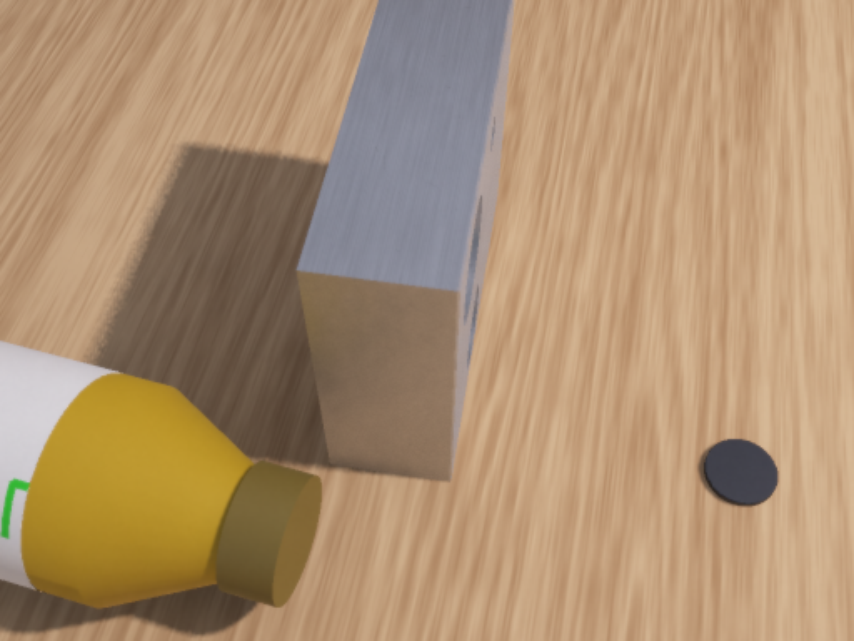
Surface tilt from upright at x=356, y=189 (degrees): 90
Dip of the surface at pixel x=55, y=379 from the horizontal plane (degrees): 28
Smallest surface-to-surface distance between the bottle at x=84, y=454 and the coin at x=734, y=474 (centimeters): 10
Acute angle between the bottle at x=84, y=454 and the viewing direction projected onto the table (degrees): 74
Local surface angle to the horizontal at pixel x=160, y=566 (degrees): 68
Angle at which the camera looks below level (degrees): 55
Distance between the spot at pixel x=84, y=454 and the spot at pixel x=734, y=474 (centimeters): 16
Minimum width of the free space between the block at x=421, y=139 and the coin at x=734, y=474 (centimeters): 7
